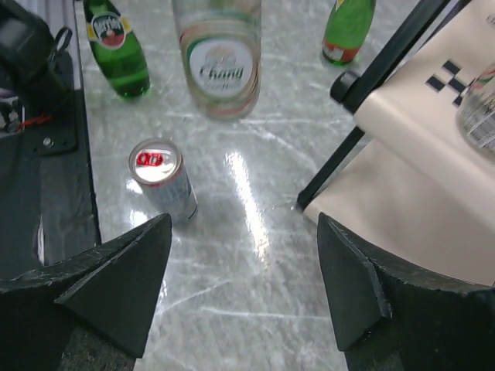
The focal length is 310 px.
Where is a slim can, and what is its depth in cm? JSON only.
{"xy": [162, 179], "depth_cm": 29.0}
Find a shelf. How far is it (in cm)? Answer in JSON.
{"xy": [418, 154], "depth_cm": 20.7}
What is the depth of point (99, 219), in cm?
40.4
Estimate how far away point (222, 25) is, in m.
0.211
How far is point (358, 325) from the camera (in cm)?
8.7
